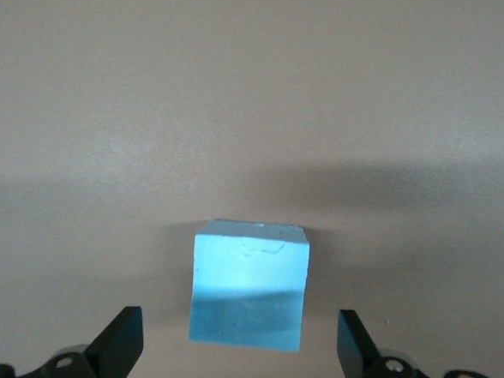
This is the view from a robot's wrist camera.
The fingertips will meet the blue block seen at column 248, row 285 after a gripper-frame move of 0 centimetres right, 2 centimetres up and 0 centimetres forward.
